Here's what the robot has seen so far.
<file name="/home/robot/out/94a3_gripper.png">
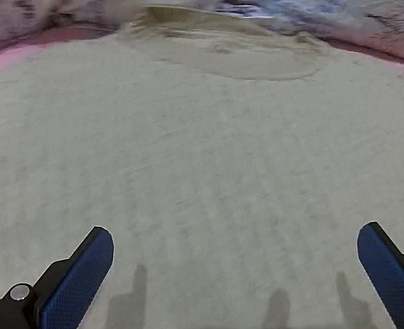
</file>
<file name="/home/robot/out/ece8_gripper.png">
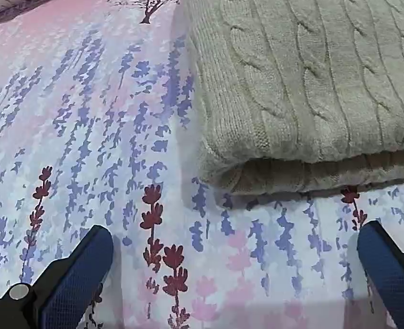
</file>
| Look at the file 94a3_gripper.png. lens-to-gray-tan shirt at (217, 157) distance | 20.6 cm |
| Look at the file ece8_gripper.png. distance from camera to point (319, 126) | 9.9 cm |
